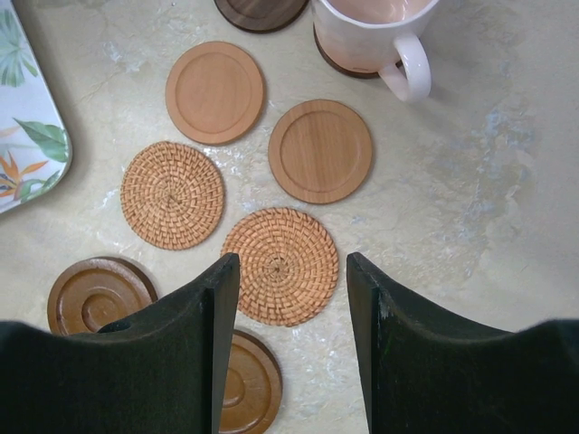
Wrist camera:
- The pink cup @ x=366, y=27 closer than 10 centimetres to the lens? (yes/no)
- no
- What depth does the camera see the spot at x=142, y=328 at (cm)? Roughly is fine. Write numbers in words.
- seven centimetres
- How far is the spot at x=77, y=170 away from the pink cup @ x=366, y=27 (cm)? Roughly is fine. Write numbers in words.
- twenty-nine centimetres
